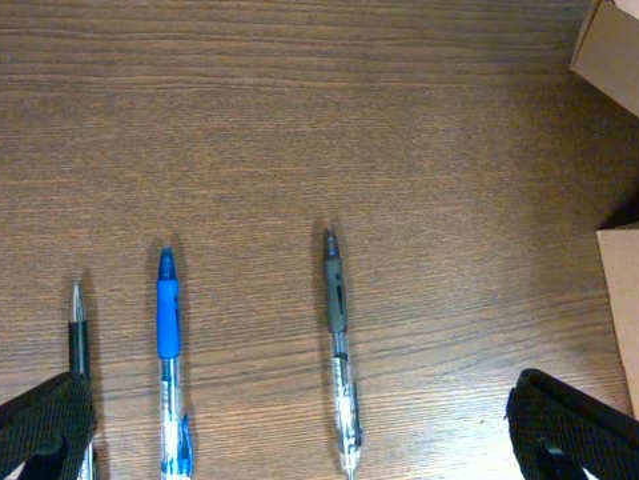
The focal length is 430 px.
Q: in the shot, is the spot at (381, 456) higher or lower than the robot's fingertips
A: Lower
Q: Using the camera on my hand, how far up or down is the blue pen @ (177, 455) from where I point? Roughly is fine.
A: Down by 131 millimeters
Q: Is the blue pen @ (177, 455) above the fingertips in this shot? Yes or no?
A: No
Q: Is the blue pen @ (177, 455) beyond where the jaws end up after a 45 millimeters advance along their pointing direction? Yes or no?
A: Yes
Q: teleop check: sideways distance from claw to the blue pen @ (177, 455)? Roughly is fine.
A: Left by 69 millimeters
